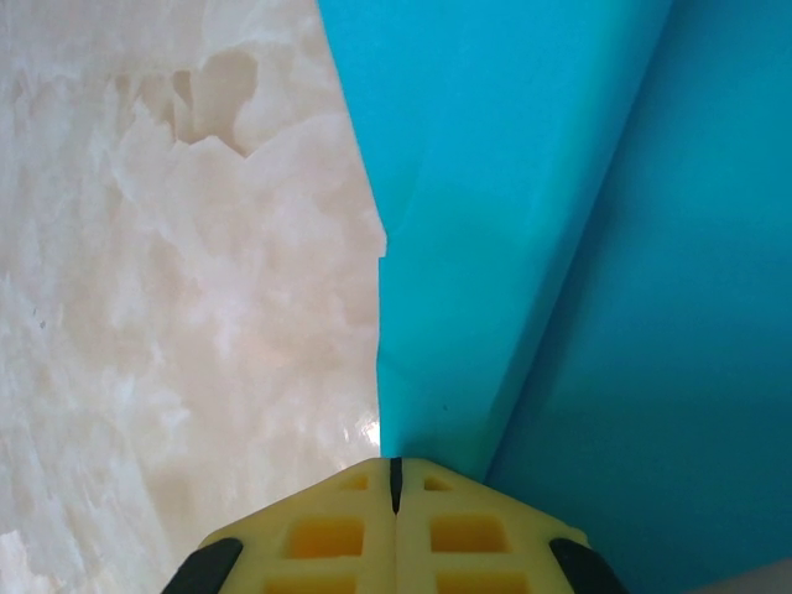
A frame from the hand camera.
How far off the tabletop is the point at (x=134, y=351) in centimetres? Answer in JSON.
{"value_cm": 0.0}
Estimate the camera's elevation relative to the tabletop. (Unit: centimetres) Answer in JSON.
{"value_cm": 8.1}
